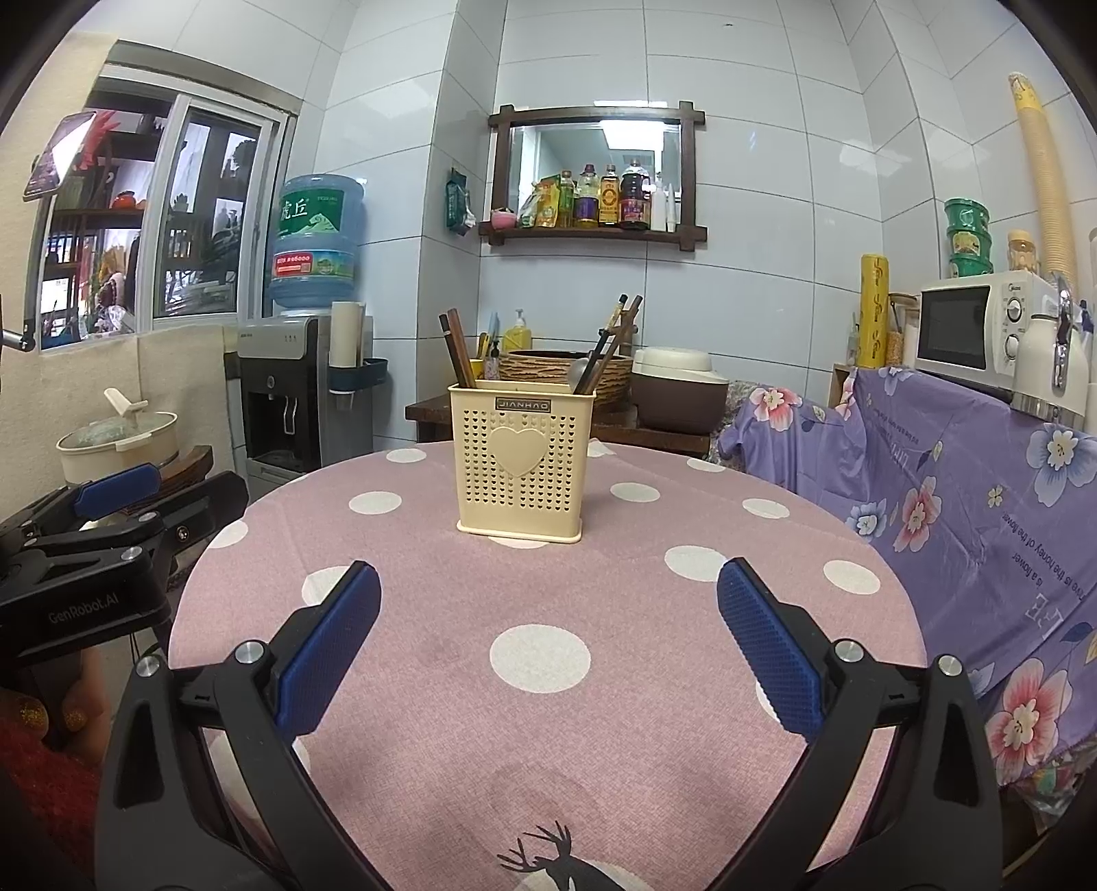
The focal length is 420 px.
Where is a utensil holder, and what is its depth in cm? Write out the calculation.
Position in the image: (520, 434)
Edge pixels: (454, 453), (585, 466)
Size in pixels = √((585 - 454)² + (466 - 453)²) = 132 px
True size ≈ 13.2 cm
Depth = focal length × true size / size in pixels = 420 × 13.2 / 132 = 42.0 cm
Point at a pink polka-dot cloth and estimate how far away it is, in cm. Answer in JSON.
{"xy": [523, 688], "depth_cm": 23.6}
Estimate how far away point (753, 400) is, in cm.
92.1
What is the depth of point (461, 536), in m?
0.433
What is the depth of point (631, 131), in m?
1.175
